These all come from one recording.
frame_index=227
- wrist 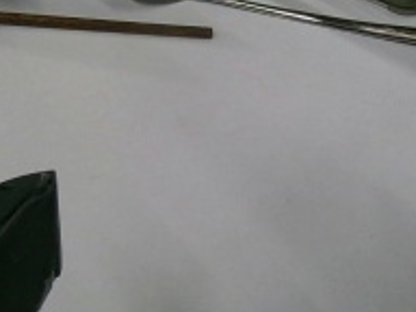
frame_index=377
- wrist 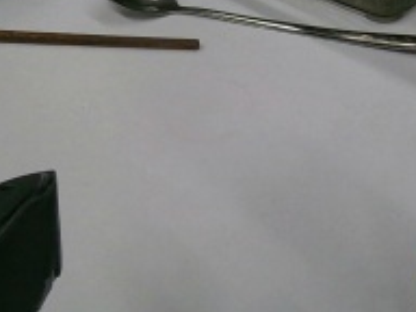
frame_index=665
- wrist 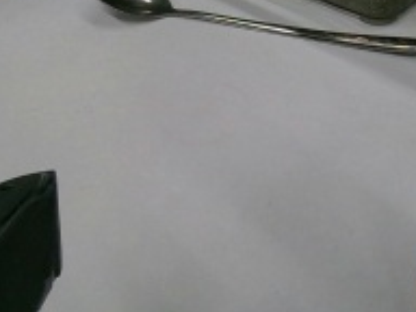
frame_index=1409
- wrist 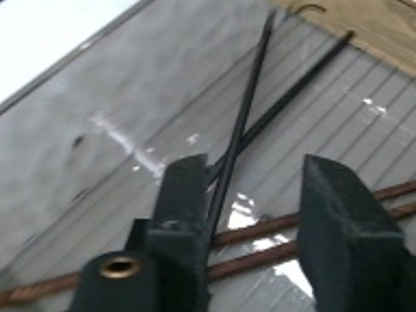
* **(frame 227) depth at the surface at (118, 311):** 14.5cm
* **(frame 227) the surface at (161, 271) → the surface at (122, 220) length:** 2.6cm
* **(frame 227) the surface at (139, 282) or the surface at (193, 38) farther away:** the surface at (193, 38)
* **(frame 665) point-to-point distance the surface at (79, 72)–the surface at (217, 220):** 11.9cm
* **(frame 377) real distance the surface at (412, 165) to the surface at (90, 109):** 14.0cm
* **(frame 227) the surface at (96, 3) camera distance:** 26.5cm
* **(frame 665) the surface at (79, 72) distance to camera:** 24.0cm
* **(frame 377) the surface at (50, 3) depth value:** 29.5cm
